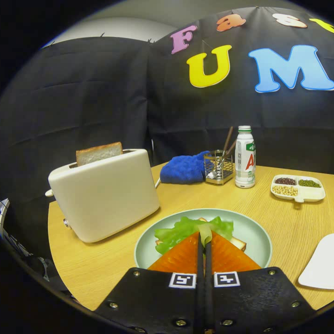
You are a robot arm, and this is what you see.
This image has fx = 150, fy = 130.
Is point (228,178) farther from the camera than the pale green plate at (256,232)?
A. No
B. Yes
B
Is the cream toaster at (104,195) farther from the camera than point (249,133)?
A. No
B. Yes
A
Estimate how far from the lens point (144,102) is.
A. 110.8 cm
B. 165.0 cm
A
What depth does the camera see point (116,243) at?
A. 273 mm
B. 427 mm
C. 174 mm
A
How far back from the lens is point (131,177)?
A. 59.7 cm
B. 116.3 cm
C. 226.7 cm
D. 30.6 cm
D
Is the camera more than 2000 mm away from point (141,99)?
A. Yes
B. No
B
